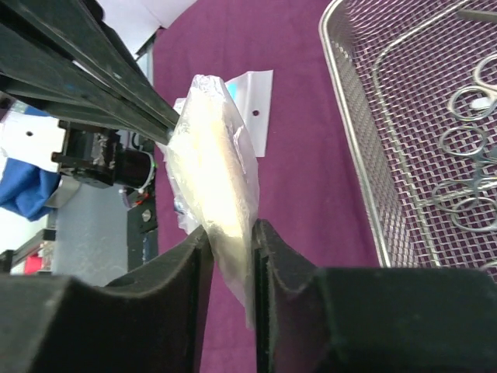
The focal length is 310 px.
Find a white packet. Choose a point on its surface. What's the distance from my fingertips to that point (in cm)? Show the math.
Where the fingertips would meet: pixel (232, 223), depth: about 14.9 cm
White packet: pixel (211, 162), depth: about 12.0 cm
Ahead = object depth - fingertip depth = 12.0 - 14.9 = -2.9 cm
Right of the fingertips: about -0.7 cm
Down from the fingertips: about -2.7 cm
Straight-line distance = sqrt(ahead^2 + right^2 + down^2) = sqrt((-2.9)^2 + (-0.7)^2 + (-2.7)^2) = 4.0 cm
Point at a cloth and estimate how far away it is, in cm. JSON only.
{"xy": [225, 39], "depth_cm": 45.7}
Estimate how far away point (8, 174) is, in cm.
73.9
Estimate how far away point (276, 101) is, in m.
0.358
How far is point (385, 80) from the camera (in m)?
0.273
